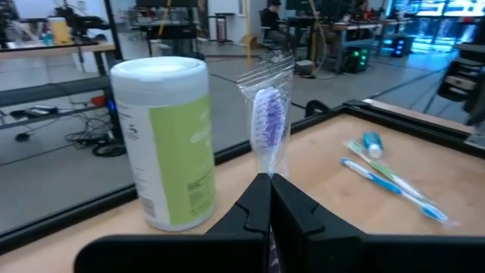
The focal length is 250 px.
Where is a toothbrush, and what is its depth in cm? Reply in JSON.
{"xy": [430, 211], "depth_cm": 35.7}
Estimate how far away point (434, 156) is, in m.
0.500
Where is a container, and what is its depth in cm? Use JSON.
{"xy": [161, 84], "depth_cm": 23.9}
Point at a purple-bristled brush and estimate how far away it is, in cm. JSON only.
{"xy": [268, 116], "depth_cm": 10.1}
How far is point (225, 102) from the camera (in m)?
3.214
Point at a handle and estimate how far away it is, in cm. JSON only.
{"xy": [354, 166], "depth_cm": 45.7}
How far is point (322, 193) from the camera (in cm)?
40.2
